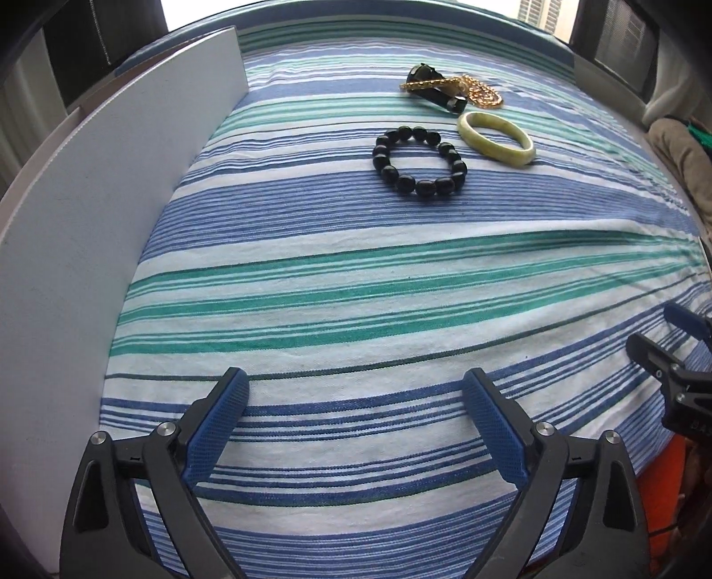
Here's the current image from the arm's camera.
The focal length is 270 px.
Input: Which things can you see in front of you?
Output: I can see a beaded bracelet, a smooth bangle, a gold chain with a black band-like item, a white panel and a striped cloth.
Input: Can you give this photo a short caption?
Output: Jewellery on a striped cloth
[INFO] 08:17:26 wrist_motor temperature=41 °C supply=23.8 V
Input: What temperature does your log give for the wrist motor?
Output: The log gives a wrist motor temperature of 41 °C.
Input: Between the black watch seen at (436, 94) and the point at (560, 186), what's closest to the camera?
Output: the point at (560, 186)
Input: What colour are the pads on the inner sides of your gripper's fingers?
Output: Blue
